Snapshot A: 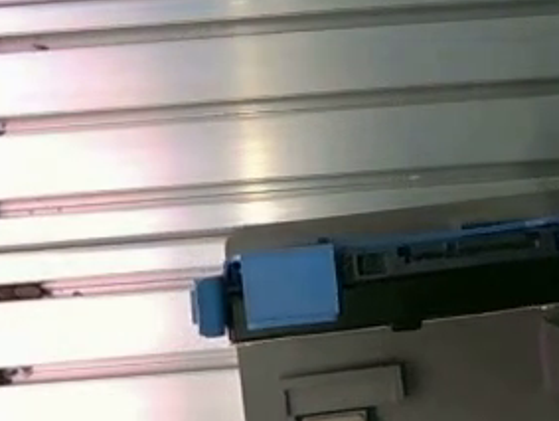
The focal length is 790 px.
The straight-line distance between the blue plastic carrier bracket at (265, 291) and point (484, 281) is 6 centimeters.
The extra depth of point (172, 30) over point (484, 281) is 18 centimeters.
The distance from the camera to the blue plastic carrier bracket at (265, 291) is 22 centimeters.
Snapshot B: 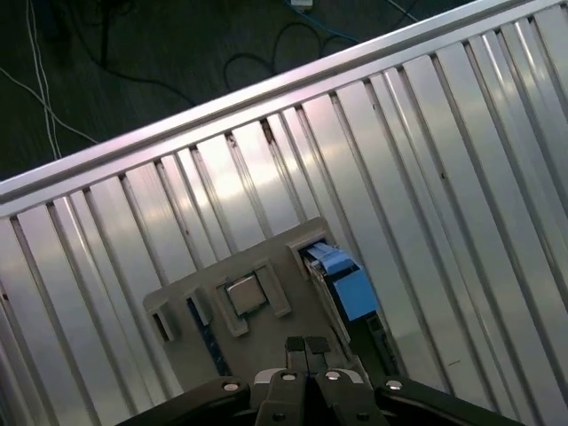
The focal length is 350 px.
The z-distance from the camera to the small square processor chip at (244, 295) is 35 centimeters.
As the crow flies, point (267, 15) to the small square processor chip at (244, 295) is 115 centimeters.
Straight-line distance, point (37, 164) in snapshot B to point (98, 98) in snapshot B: 31 centimeters.
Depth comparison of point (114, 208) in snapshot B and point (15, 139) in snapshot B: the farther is point (15, 139) in snapshot B.
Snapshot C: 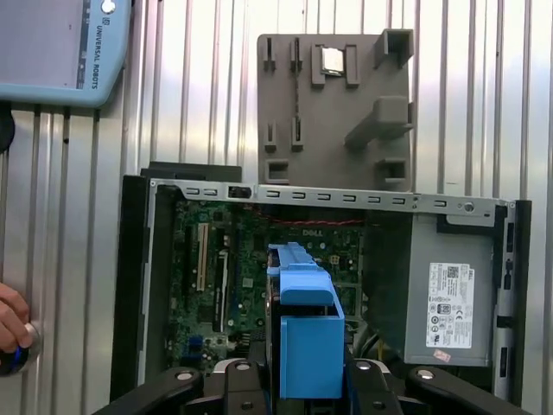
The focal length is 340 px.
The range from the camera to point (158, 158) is 47 centimeters.
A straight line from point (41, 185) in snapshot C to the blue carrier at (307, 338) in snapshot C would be 49 centimeters long.
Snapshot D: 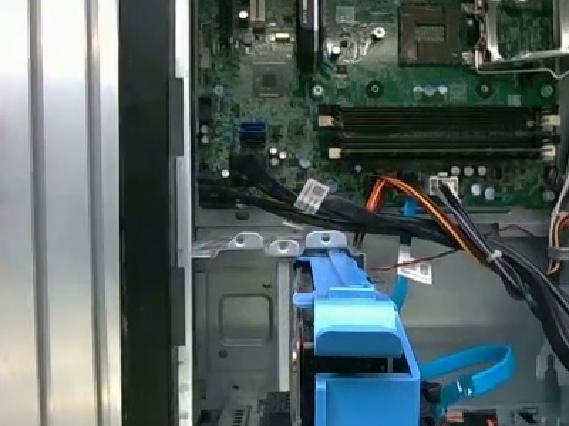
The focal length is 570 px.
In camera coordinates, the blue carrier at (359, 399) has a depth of 11 centimeters.
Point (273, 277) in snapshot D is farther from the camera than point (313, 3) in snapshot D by 9 centimeters.
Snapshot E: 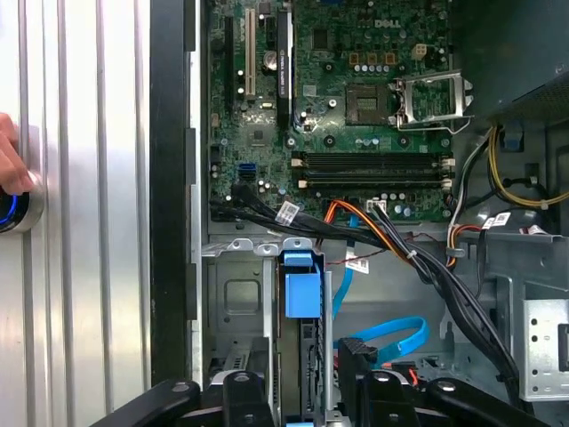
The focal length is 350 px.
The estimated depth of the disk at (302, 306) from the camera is 21 centimeters.
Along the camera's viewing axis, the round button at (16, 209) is 34 centimeters out.
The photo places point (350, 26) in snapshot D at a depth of 38 centimeters.
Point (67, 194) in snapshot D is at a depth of 40 centimeters.
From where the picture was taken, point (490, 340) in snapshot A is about 36 centimeters away.
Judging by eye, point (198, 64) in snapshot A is 39 centimeters from the camera.
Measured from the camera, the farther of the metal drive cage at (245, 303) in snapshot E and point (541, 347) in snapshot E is the metal drive cage at (245, 303) in snapshot E.
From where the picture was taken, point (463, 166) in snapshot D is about 37 centimeters away.
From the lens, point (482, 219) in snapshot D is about 38 centimeters away.
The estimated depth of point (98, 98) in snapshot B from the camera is 119 centimeters.
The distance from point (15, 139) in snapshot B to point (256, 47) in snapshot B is 88 centimeters.
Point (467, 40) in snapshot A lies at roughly 37 centimeters from the camera.
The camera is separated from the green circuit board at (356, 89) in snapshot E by 35 centimeters.
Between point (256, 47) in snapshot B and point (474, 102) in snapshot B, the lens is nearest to point (474, 102) in snapshot B.
